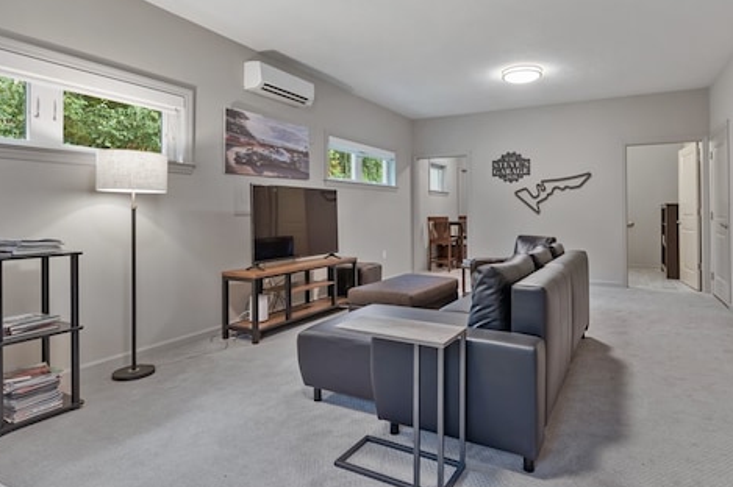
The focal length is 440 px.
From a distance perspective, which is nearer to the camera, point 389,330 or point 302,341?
point 389,330

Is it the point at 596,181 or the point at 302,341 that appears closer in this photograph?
the point at 302,341

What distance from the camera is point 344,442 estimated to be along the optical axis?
210 centimetres

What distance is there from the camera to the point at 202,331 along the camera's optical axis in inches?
153

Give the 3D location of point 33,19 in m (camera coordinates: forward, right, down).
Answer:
(2.77, -1.95, -1.34)

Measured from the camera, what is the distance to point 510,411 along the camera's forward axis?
1.75 m

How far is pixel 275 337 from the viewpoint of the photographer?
3.86 meters

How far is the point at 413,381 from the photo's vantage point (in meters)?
1.81

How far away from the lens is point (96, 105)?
319 centimetres

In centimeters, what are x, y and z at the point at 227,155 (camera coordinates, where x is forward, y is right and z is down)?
(399, -120, -79)

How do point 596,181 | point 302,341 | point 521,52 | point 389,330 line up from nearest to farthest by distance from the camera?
point 389,330
point 302,341
point 521,52
point 596,181

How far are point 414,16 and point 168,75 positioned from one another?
197 cm

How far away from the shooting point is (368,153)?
20.2ft

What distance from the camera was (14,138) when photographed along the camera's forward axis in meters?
2.81

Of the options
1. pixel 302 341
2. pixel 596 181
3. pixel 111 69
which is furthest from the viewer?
pixel 596 181

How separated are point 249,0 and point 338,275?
2669 millimetres

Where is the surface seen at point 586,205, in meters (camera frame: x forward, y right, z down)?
(5.83, 3.10, -0.54)

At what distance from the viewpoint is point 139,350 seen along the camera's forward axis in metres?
3.42

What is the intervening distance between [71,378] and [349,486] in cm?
191

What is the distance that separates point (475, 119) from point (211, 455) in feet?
19.3

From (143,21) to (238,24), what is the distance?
26.9 inches

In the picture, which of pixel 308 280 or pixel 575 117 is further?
pixel 575 117

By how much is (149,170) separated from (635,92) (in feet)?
18.4
